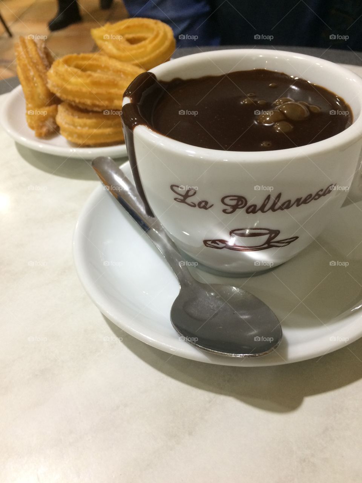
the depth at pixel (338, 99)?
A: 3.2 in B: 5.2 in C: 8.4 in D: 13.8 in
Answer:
C: 8.4 in
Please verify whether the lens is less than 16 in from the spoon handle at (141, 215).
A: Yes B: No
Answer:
A: Yes
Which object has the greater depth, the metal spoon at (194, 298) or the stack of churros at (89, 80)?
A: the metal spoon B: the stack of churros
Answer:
B: the stack of churros
